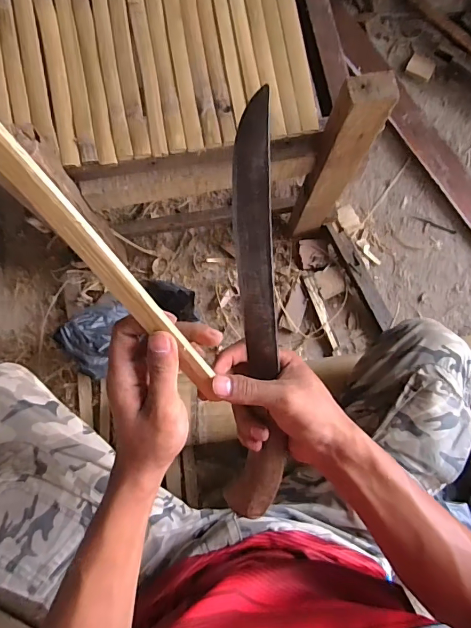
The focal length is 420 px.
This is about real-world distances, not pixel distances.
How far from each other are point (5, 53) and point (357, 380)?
2.144 ft

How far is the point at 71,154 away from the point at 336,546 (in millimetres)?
582

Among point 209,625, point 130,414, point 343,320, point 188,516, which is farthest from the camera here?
point 343,320

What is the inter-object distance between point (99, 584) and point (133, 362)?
6.99 inches

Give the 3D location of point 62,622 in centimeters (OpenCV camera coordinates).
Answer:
(-13.0, 23.6, 32.5)

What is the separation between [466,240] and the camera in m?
0.863

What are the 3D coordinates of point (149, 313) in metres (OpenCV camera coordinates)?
(-0.060, 0.000, 0.304)

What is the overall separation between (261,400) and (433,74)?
954 mm

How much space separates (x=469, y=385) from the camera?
0.570 metres

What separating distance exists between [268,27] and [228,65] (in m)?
0.081

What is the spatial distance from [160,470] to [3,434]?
0.240m

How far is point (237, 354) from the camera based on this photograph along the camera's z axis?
36.5 centimetres

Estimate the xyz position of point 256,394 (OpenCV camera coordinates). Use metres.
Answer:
(0.019, 0.065, 0.334)

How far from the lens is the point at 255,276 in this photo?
13.82 inches

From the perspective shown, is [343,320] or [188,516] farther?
[343,320]

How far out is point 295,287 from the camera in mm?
838

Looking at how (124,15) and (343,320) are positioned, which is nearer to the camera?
(124,15)

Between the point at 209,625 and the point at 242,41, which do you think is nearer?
the point at 209,625

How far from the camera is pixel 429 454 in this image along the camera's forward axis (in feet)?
1.689

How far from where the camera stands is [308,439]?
343 mm

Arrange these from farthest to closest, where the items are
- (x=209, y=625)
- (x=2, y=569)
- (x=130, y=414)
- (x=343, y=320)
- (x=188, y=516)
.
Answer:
(x=343, y=320), (x=188, y=516), (x=2, y=569), (x=209, y=625), (x=130, y=414)

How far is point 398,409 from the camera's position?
53.6 centimetres

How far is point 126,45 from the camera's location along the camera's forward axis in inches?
22.93
